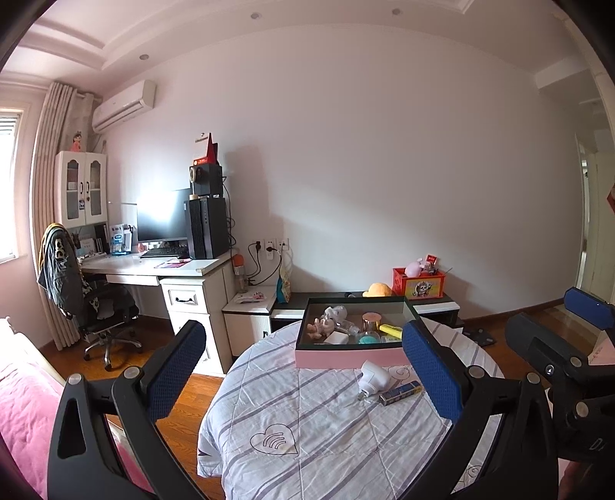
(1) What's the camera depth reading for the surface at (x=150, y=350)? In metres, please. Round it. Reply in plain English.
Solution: 1.5 metres from the camera.
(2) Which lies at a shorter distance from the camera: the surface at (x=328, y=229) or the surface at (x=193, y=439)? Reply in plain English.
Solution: It looks like the surface at (x=193, y=439) is nearer.
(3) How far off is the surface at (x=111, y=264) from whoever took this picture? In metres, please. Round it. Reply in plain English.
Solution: About 1.3 metres.
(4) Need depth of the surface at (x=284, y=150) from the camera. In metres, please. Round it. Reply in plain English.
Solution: Maybe 1.5 metres.
